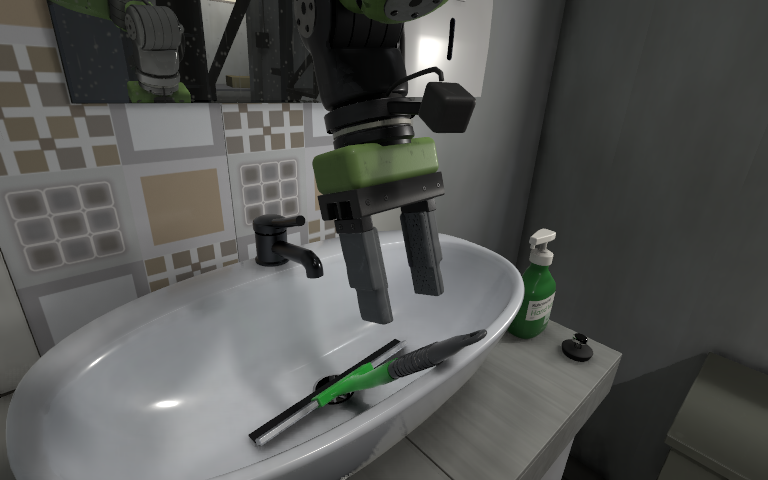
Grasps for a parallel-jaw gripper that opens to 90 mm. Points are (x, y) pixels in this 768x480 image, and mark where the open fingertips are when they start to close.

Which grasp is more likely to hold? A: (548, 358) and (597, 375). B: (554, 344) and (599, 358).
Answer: B

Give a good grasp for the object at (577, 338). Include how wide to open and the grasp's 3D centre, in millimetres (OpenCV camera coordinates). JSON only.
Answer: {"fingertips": [[554, 343], [600, 359]], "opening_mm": 61, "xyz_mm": [277, 159, 561]}

